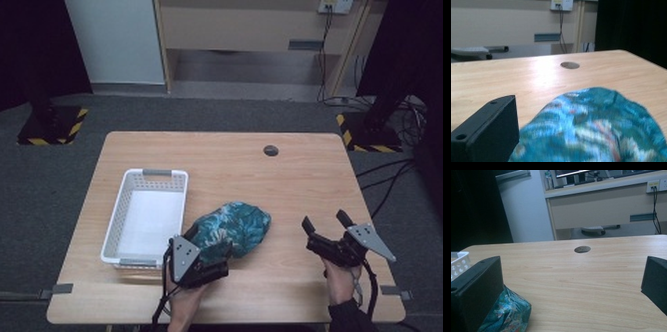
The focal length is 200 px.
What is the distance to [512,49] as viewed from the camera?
2.28 metres

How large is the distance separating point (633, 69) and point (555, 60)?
20.9 cm

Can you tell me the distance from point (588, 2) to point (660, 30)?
58.8cm

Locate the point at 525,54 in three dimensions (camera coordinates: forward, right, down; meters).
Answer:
(2.144, -0.333, -0.270)

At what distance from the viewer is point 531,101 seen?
0.35 meters

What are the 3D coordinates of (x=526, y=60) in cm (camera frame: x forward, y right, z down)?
(52.6, -8.0, -5.0)

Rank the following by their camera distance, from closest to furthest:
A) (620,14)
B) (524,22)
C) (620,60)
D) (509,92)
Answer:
(509,92) < (620,60) < (620,14) < (524,22)

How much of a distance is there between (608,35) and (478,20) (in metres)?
0.88

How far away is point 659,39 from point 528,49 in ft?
4.13

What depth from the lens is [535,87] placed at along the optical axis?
1.304 ft

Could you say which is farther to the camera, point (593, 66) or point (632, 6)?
point (632, 6)

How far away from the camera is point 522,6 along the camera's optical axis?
4.675 feet

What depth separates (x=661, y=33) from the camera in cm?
127.3

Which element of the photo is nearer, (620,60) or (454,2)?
(620,60)

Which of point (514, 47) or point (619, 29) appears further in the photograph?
point (514, 47)

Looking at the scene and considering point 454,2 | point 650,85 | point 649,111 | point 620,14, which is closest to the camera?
point 649,111

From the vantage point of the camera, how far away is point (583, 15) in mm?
1600

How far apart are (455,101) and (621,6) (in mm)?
1289

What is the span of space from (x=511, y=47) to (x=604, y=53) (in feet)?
5.99

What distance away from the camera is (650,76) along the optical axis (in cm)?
48.1

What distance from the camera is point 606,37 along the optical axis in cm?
145.3

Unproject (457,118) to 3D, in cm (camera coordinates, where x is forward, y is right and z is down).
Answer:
(29.9, -14.4, 5.4)

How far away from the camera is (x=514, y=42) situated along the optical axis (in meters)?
1.52
